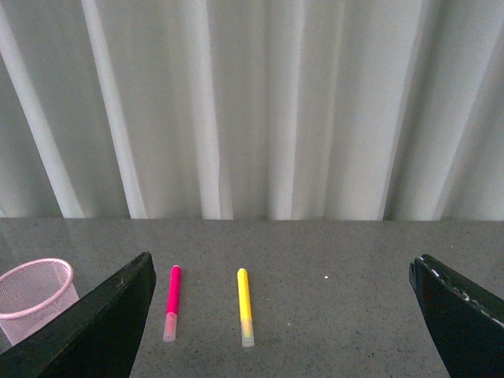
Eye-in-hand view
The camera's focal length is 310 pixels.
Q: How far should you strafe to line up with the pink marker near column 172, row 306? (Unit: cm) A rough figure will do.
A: left 12
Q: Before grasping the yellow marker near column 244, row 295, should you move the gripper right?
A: No.
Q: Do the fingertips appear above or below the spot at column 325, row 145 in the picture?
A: Below.
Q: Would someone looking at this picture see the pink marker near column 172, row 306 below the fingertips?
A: Yes.
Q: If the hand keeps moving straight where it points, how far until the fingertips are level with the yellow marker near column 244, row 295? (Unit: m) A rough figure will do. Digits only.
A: 0.24
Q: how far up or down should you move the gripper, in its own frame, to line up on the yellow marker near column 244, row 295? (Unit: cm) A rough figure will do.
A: down 29
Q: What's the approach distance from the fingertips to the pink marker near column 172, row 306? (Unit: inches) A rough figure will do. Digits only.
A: 9
